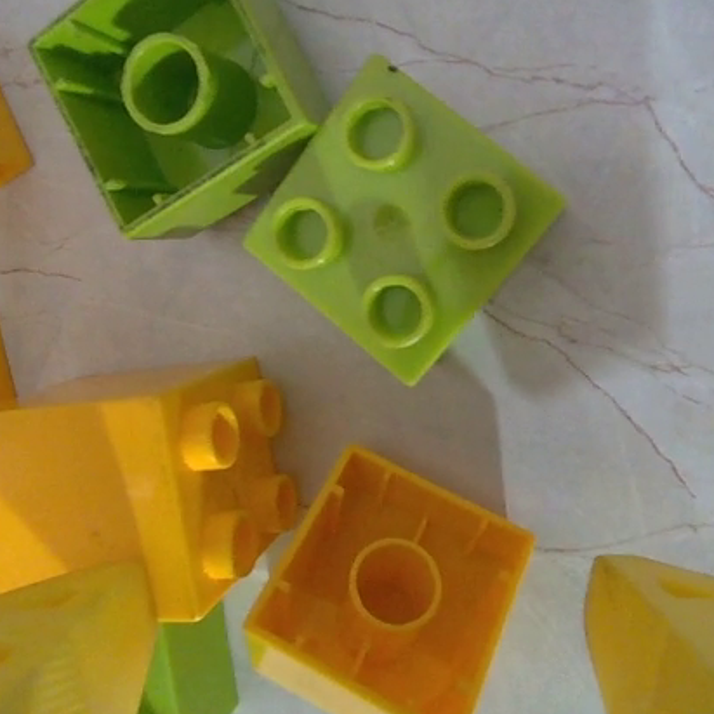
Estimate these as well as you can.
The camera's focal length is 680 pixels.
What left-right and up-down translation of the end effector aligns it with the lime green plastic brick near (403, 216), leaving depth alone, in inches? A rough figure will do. 0 in to the right and 2 in up.
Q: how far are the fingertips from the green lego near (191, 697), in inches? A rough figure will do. Approx. 2 in.
